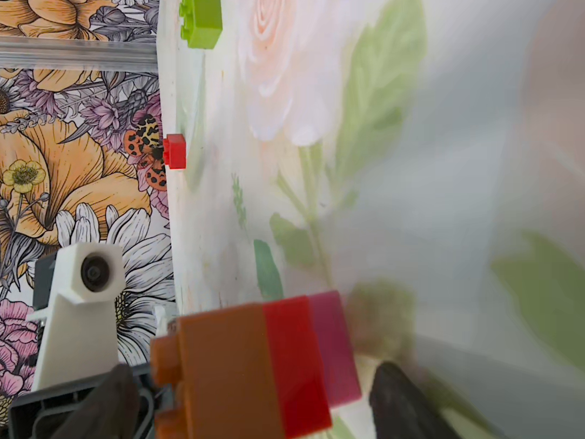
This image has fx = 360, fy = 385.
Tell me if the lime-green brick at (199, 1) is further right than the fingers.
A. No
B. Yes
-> A
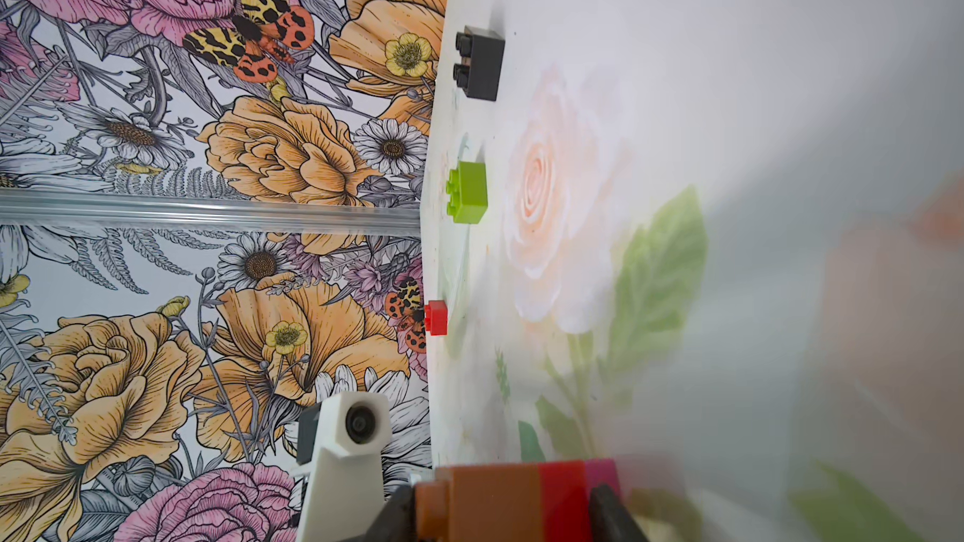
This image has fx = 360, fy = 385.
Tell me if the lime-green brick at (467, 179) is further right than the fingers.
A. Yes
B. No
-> B
